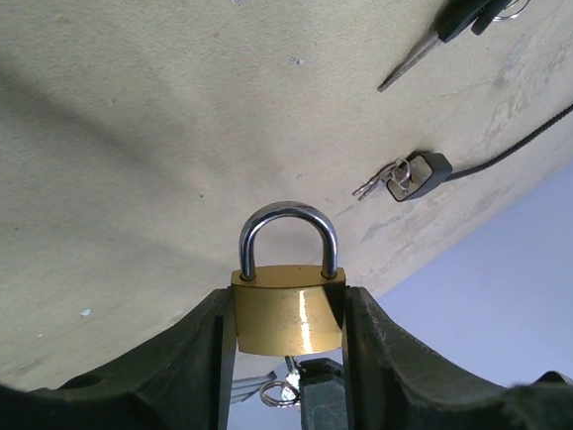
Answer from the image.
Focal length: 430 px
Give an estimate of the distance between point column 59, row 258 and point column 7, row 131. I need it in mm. around 66 millimetres
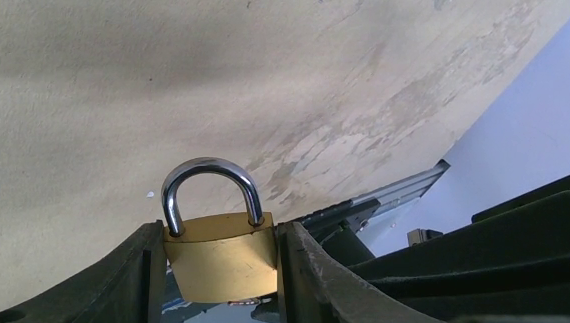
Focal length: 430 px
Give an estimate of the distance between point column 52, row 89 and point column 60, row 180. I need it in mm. around 54 millimetres
